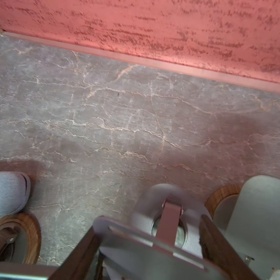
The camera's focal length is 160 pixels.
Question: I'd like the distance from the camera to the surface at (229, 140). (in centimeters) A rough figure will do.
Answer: The surface at (229, 140) sits about 23 centimeters away.

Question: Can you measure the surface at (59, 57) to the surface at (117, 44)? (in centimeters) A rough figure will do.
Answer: That's roughly 14 centimeters.

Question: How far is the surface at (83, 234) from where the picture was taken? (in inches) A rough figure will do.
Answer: 9 inches or so.

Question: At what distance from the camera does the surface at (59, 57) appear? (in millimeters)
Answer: It's about 366 millimeters away.

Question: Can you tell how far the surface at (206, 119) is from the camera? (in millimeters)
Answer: 244 millimeters or so.

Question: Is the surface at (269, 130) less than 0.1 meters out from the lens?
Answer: no

